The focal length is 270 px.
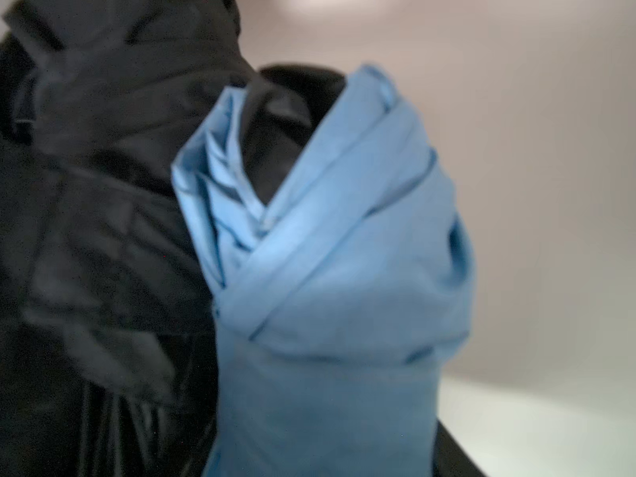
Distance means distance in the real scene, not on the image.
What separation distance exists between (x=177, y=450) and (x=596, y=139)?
6.15 inches

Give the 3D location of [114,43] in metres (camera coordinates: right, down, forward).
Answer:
(-0.049, -0.044, 0.063)

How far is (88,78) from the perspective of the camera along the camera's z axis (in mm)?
62

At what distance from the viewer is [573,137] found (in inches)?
3.79

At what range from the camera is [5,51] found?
0.220 ft

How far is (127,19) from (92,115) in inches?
0.94

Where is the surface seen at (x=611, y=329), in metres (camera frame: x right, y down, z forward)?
(0.105, 0.031, 0.099)

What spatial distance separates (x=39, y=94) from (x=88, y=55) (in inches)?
0.60

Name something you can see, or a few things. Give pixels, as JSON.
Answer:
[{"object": "blue umbrella", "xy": [333, 268]}]

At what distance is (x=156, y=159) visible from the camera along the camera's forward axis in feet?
0.201

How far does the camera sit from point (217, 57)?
6.9cm

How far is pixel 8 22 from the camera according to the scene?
6.1 cm

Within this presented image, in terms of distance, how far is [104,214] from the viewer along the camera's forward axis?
61mm

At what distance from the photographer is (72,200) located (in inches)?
2.36

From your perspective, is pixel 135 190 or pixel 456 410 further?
pixel 456 410

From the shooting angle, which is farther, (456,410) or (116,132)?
(456,410)

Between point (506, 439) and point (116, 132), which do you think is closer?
point (116, 132)

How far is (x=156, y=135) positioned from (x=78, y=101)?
0.020m
